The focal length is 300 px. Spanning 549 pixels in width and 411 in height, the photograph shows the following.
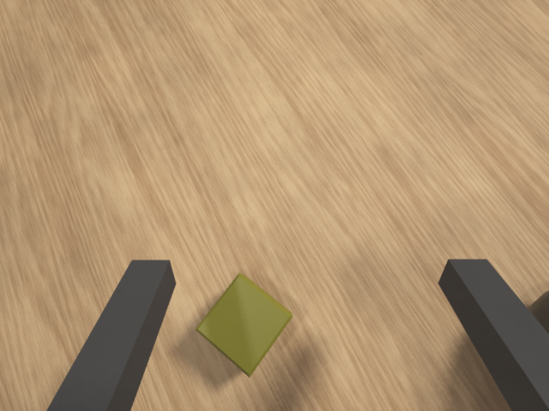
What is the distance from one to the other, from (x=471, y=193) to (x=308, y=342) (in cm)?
13.1

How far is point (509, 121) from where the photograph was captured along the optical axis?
19.5 centimetres

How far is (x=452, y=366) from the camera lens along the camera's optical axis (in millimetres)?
156

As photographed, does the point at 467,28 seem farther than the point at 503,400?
Yes

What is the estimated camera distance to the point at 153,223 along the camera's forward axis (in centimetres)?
18.1

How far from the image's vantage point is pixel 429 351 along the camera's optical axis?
0.158m

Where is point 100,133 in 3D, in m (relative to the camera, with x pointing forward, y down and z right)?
(0.200, -0.048, -0.115)

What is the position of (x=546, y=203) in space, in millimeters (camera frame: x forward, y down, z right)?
(179, -1, 161)

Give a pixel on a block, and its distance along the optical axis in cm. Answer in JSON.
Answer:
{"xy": [244, 324], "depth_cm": 13.4}

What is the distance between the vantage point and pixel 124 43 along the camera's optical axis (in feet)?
0.723

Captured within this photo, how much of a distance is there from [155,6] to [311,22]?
11.9cm

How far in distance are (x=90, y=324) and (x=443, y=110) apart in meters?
0.249

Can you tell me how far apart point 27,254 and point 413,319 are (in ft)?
0.733

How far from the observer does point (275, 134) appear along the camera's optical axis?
19.6 centimetres

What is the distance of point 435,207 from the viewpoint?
180 millimetres

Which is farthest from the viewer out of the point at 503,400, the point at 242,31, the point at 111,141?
the point at 242,31

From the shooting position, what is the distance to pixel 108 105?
0.674ft

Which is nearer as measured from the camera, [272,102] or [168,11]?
[272,102]
